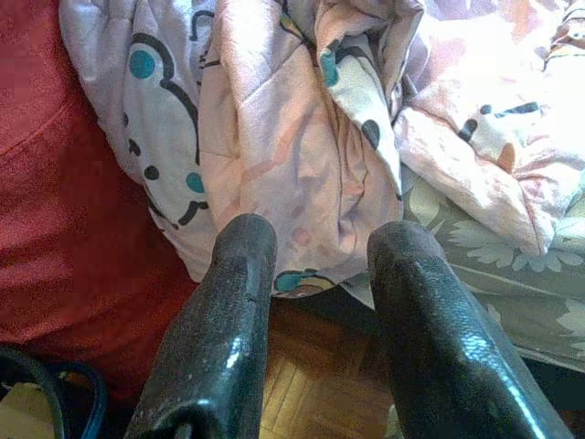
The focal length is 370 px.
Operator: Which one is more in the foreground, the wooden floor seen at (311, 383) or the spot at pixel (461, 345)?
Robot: Between the wooden floor seen at (311, 383) and the spot at pixel (461, 345), the one closer to the camera is the spot at pixel (461, 345).
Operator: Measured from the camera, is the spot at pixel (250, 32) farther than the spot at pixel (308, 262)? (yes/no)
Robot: No.
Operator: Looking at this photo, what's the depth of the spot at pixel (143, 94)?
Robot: The camera sees the spot at pixel (143, 94) at a depth of 38.1 cm.
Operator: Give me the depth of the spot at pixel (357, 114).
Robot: From where the picture was taken, the spot at pixel (357, 114) is about 29.1 cm away.
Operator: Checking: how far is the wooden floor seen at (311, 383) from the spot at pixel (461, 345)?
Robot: The wooden floor seen at (311, 383) and the spot at pixel (461, 345) are 65.2 cm apart.
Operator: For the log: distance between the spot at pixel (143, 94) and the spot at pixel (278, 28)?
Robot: The distance of the spot at pixel (143, 94) from the spot at pixel (278, 28) is about 16.1 cm.
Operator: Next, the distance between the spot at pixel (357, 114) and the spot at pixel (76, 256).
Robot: The 3D distance between the spot at pixel (357, 114) and the spot at pixel (76, 256) comes to 37.1 cm.
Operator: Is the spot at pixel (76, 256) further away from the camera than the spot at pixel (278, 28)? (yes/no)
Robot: Yes.
